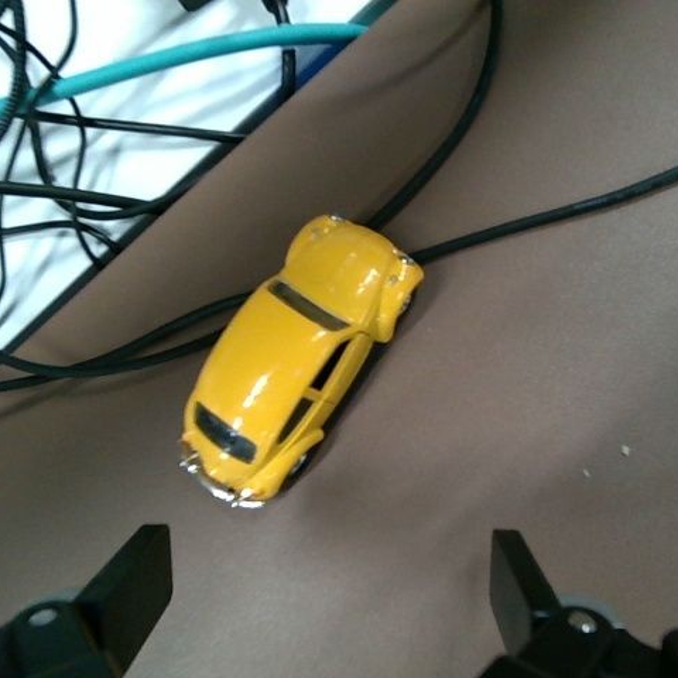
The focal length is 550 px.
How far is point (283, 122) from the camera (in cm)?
23.8
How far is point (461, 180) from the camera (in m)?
0.218
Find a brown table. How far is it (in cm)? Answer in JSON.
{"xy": [651, 367], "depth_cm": 18.9}
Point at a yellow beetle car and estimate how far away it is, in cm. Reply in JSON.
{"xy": [300, 358], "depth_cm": 17.3}
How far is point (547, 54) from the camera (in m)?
0.223
